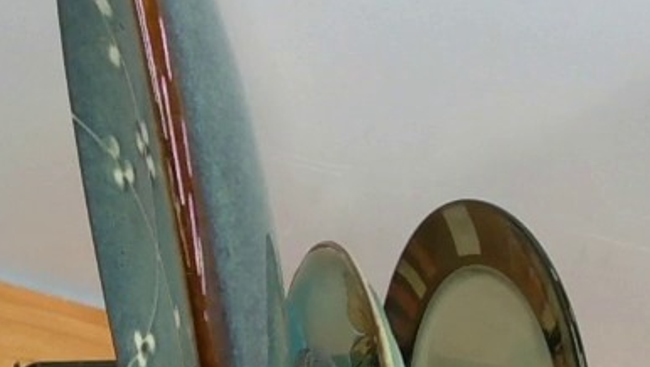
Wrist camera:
In camera coordinates, the spot at pixel [278, 361] has a depth of 11 centimetres.
In camera coordinates, the spot at pixel [73, 157] has a depth of 71 centimetres.
In camera coordinates, the spot at pixel [239, 241] has a depth of 11 centimetres.
In camera coordinates, the spot at pixel [251, 54] has a depth of 63 centimetres.
In camera coordinates, the spot at pixel [229, 246] has a depth of 10 centimetres.
In camera coordinates, the spot at pixel [490, 157] has a depth of 64 centimetres.
Judging by eye, the spot at pixel [184, 54] is 11 centimetres from the camera.
